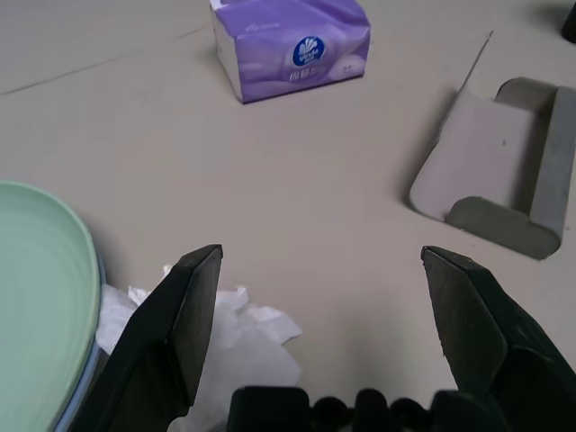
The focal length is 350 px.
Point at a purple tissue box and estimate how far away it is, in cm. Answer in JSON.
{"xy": [292, 46], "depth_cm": 27.4}
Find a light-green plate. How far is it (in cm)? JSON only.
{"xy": [40, 298], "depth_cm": 17.9}
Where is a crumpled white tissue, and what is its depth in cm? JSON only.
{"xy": [236, 337], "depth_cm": 17.8}
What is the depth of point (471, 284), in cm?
8.9
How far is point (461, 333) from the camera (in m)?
0.091
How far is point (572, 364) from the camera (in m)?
0.166
